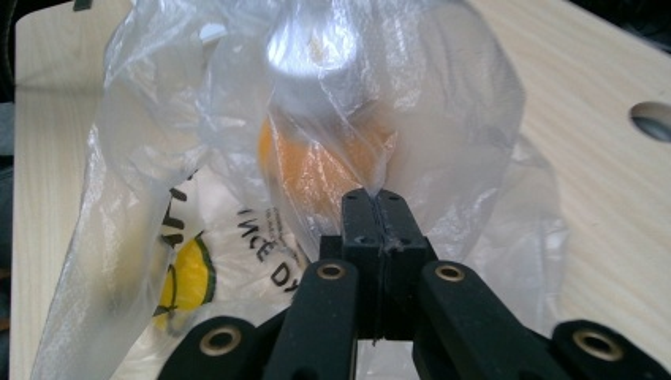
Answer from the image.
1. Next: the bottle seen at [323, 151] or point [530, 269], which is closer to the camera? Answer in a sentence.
Of the bottle seen at [323, 151] and point [530, 269], nearest the camera position is the bottle seen at [323, 151].
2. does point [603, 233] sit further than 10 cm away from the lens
Yep.
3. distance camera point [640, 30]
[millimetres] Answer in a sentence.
The estimated depth of point [640, 30] from the camera is 1281 mm.
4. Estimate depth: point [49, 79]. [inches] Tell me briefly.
From the lens, point [49, 79] is about 15 in away.
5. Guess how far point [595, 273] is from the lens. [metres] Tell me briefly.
Point [595, 273] is at a depth of 0.23 m.
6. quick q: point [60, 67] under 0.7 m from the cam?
Yep.
